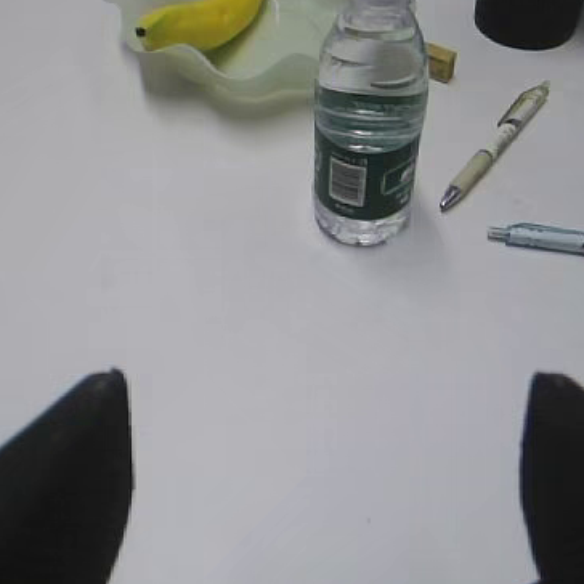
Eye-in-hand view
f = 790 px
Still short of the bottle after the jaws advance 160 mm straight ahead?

Yes.

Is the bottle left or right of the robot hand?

Right.

